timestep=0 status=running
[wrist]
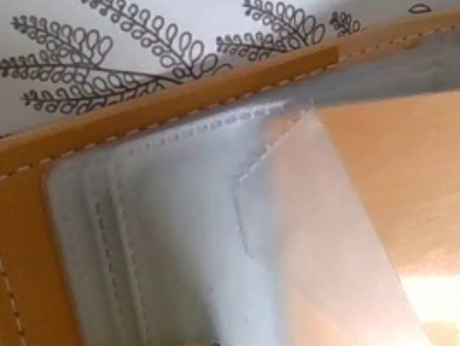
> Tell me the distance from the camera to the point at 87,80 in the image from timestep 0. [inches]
3.3
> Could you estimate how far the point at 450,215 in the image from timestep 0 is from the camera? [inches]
3.7
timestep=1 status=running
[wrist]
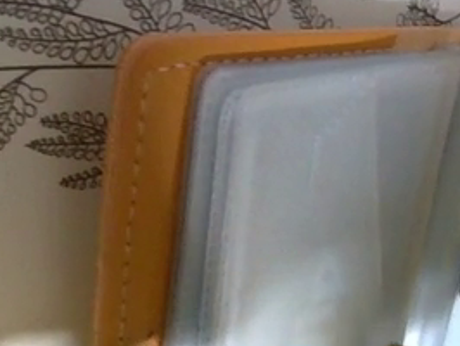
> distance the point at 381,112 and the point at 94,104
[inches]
2.0
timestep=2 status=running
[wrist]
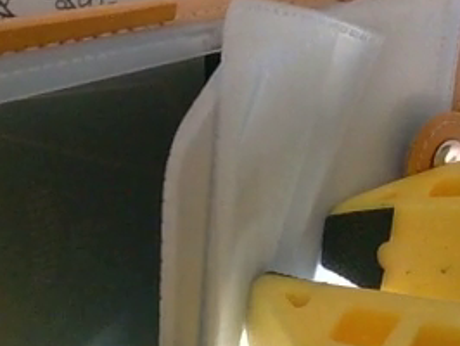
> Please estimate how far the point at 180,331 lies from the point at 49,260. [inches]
0.9
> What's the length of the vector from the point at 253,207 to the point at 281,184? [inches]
0.4
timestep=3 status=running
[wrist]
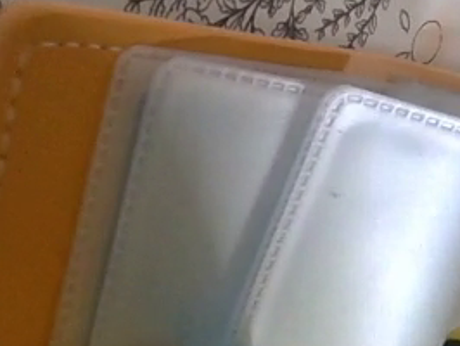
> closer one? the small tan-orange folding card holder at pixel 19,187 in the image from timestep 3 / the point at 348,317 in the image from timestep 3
small tan-orange folding card holder at pixel 19,187 in the image from timestep 3
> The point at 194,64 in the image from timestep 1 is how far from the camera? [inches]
3.6
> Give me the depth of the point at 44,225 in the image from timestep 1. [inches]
3.8
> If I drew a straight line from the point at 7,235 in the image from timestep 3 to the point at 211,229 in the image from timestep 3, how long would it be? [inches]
1.1
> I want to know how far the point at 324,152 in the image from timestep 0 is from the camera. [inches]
3.6
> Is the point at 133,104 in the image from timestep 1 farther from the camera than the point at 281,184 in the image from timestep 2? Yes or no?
no
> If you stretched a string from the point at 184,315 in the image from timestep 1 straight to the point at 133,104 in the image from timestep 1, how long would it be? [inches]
1.4
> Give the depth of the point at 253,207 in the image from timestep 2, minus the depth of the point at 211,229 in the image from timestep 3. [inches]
1.2
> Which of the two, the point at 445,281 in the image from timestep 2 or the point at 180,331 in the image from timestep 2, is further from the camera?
point at 445,281 in the image from timestep 2
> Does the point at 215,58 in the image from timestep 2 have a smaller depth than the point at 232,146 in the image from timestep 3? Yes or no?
no
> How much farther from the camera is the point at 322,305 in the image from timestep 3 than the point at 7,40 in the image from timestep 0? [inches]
1.3
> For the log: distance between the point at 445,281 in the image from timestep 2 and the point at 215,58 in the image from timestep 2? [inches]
3.0
